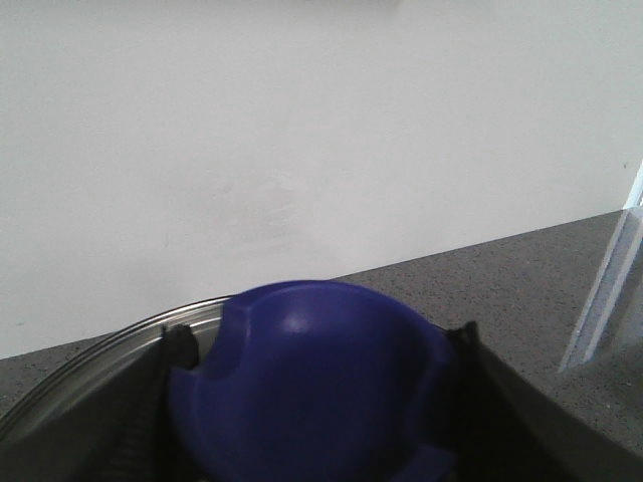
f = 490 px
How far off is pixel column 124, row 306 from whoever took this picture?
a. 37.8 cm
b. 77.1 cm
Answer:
a
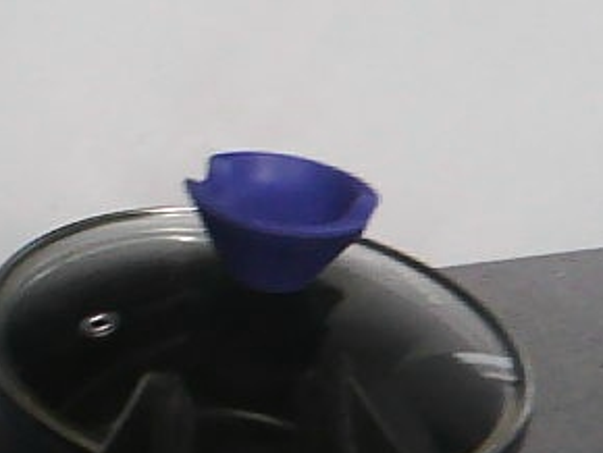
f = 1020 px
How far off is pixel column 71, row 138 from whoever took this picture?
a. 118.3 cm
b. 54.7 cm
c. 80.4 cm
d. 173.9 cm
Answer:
b
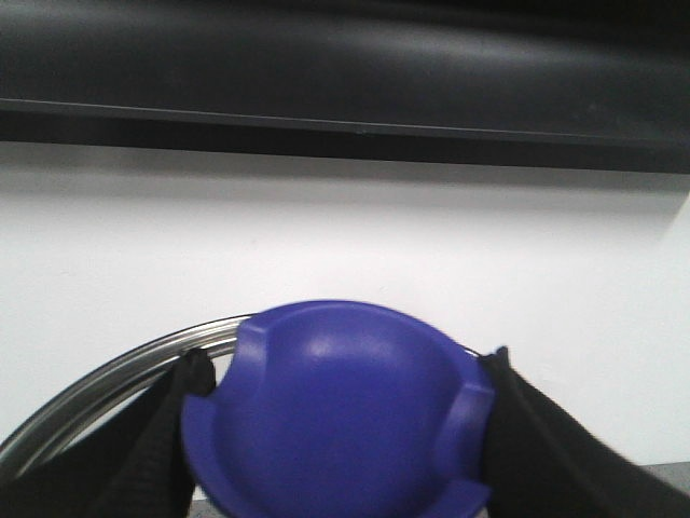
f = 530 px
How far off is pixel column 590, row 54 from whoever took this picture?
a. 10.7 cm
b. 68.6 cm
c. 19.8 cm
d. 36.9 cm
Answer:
d
